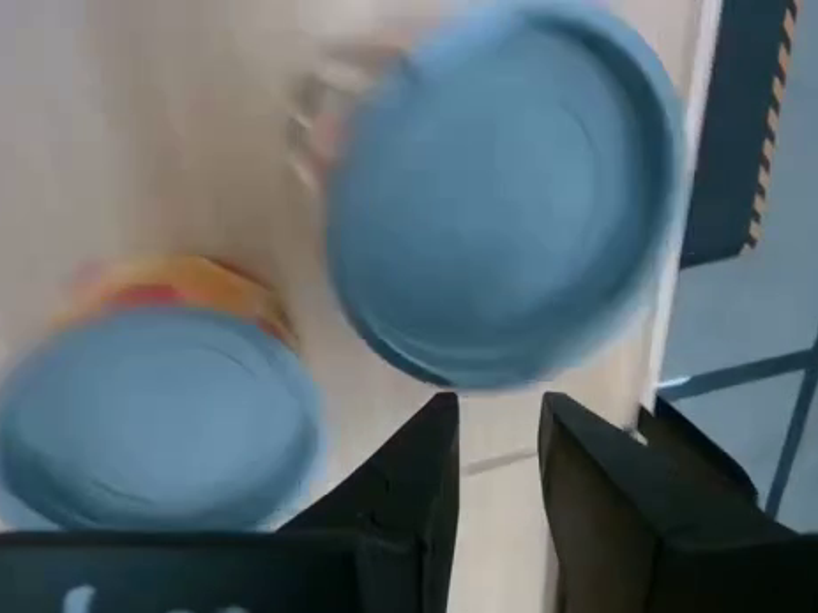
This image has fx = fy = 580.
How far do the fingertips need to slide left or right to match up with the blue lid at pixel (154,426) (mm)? Left 87 millimetres.
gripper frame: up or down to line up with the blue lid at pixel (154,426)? Down.
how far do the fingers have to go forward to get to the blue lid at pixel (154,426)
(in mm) 34 millimetres.
